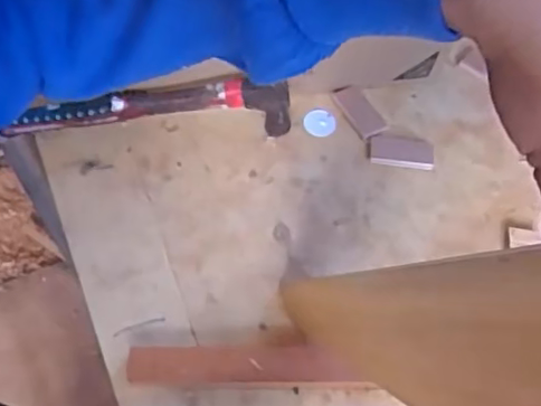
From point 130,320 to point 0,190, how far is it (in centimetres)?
113.2

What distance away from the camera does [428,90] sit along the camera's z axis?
768 mm

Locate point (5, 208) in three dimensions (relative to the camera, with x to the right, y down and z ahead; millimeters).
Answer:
(-659, 13, 1539)

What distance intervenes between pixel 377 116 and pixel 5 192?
115.1 cm

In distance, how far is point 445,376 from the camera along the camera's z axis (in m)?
0.348

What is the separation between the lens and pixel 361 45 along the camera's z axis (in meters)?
0.713

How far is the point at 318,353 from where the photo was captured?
56.8 cm

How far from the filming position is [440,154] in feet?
2.352

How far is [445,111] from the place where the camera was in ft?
2.471

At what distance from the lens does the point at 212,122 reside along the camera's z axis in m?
0.721

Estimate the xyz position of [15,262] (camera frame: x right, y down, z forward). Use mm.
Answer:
(-609, 141, 1477)

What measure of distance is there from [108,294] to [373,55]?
1.267ft

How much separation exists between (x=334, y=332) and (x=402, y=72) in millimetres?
364

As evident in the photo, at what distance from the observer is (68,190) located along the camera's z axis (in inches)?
25.33

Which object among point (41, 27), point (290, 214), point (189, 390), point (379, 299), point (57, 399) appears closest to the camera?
point (41, 27)

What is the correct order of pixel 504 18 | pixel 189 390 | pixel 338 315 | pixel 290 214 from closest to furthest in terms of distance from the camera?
pixel 504 18
pixel 338 315
pixel 189 390
pixel 290 214

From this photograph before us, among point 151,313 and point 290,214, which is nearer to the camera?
point 151,313

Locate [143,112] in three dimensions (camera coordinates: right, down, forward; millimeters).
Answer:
(-134, -96, 669)

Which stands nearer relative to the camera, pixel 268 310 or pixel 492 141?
pixel 268 310

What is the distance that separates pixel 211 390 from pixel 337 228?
20.9 centimetres

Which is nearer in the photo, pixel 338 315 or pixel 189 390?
pixel 338 315

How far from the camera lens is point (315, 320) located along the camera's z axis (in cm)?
52.7

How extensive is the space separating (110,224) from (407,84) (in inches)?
14.87
